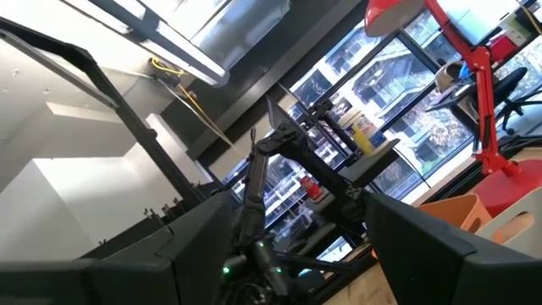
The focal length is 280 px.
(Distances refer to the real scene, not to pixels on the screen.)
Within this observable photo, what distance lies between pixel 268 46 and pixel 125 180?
7.958ft

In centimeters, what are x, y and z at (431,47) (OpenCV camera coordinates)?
(188.5, -128.2, 330.4)

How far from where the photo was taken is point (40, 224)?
8.263ft

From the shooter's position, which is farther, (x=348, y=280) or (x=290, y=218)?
(x=290, y=218)

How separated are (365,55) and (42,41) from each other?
3.34 meters

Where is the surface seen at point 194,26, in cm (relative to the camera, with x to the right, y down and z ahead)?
(-77.7, -120.3, 260.9)

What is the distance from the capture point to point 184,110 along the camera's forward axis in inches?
146.64

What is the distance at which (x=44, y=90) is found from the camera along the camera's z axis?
2.32 meters

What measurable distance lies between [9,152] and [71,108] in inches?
25.62

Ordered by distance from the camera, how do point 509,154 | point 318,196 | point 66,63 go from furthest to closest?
point 318,196 > point 66,63 > point 509,154

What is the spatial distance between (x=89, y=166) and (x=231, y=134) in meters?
1.67

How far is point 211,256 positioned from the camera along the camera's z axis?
0.08m

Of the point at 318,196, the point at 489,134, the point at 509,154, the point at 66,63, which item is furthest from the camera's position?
the point at 318,196

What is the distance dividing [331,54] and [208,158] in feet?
6.86

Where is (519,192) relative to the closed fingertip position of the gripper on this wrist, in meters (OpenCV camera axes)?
(0.403, 0.049, 0.353)

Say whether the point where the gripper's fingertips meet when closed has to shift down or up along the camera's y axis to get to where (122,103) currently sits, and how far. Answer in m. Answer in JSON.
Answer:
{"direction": "up", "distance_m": 0.163}

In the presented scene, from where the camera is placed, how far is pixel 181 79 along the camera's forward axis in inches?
141.49

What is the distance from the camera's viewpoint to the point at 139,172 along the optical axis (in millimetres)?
3529

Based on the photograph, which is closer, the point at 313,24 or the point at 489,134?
the point at 489,134

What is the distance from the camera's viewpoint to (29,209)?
2556mm

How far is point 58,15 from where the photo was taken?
198.6 centimetres

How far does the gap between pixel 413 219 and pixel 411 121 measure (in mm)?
3705

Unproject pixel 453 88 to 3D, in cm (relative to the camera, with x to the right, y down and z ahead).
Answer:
(152.6, -55.2, 234.3)

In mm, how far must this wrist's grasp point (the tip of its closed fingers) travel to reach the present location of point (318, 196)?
1161

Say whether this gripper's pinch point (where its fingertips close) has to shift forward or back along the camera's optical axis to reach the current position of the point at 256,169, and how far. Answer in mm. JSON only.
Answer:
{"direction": "forward", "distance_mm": 516}

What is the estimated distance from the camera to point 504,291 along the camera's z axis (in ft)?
0.16

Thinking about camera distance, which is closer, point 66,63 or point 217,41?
point 66,63
